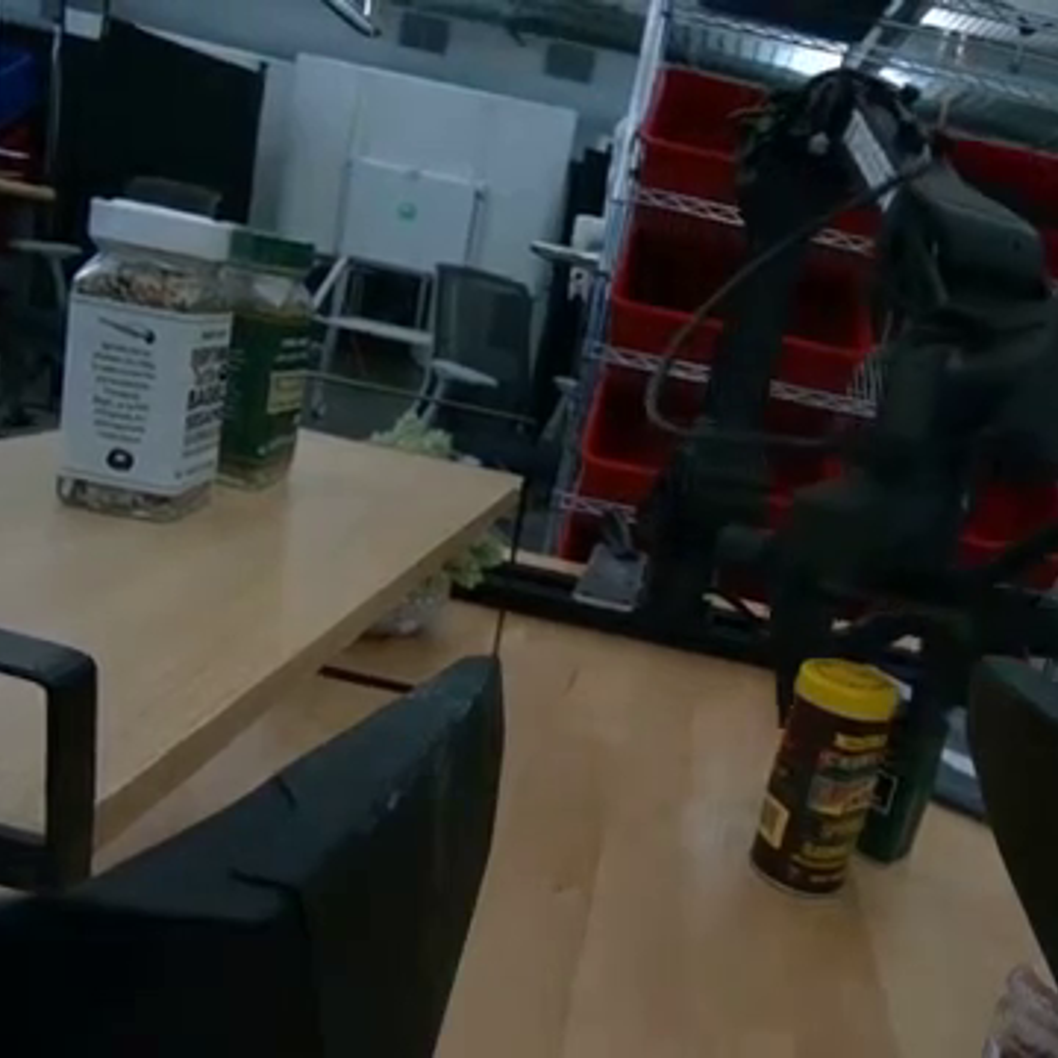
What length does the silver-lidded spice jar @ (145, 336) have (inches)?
4.2 in

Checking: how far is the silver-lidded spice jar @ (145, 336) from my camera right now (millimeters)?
319 mm

